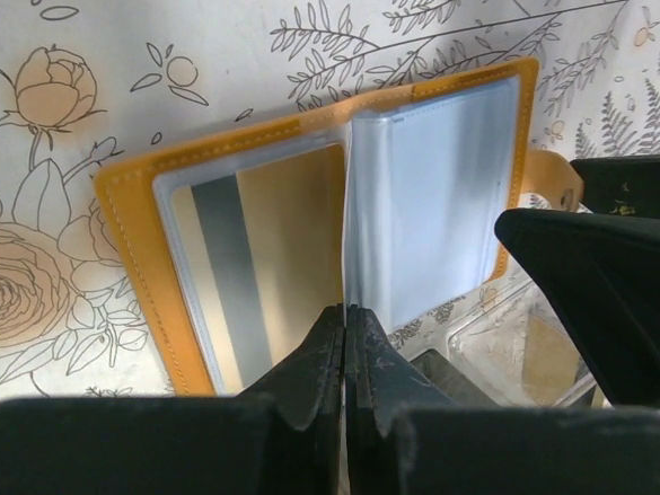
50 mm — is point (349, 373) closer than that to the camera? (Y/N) N
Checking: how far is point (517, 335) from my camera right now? 289 mm
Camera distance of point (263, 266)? 164 mm
